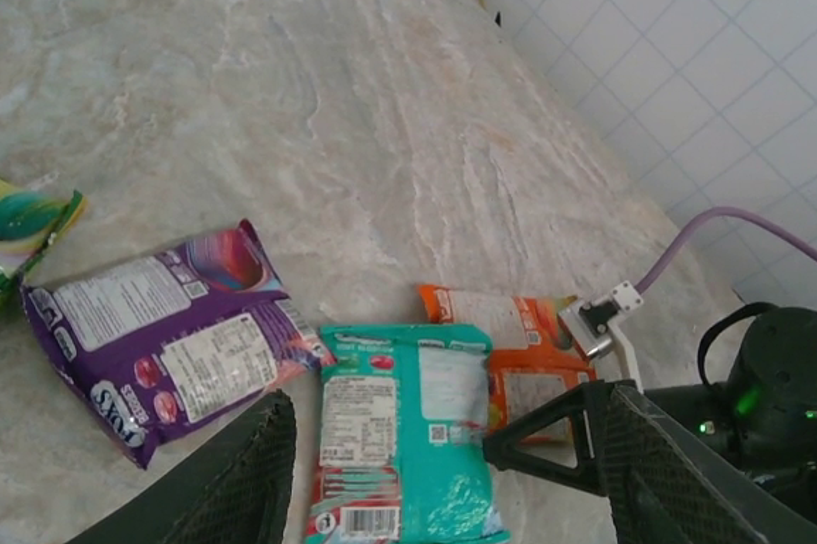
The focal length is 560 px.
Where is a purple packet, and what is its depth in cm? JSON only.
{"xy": [162, 339], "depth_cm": 32.5}
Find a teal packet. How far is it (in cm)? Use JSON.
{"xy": [402, 451], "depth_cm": 36.5}
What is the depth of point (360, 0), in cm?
67.7
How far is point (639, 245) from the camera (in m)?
0.670
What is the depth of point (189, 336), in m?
0.333
